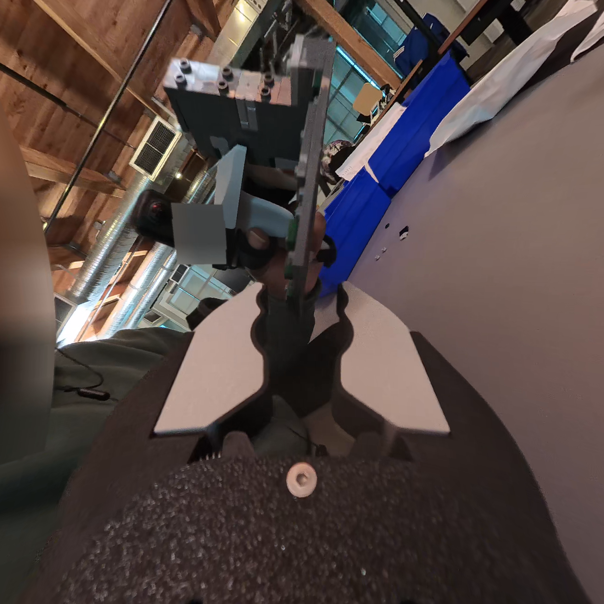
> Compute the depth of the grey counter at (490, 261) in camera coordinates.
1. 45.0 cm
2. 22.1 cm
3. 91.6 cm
2.
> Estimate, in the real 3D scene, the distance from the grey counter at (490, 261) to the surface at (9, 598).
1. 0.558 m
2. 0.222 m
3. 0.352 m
3.
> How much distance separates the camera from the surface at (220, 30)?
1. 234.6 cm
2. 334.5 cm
2.
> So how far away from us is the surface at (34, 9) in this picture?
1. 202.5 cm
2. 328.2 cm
1.
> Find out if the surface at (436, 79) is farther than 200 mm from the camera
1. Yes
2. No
1.
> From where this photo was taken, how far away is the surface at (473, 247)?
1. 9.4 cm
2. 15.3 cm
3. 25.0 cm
3.
